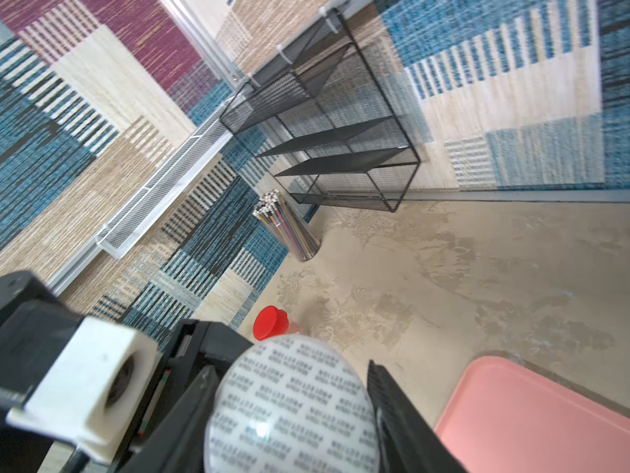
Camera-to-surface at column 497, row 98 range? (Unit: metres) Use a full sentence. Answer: The surface at column 497, row 98 appears at a camera distance of 0.423 m.
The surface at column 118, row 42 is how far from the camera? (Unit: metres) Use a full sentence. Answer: The camera sees the surface at column 118, row 42 at a depth of 0.544 m.
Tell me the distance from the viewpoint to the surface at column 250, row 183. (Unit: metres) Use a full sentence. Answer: Along the camera's viewing axis, the surface at column 250, row 183 is 0.777 m out.
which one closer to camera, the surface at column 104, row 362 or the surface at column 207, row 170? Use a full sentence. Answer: Of the surface at column 207, row 170 and the surface at column 104, row 362, the one nearer the lens is the surface at column 104, row 362.
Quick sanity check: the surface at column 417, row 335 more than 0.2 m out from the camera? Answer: Yes
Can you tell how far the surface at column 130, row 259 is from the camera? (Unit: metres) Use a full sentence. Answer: Measured from the camera, the surface at column 130, row 259 is 0.610 m away.
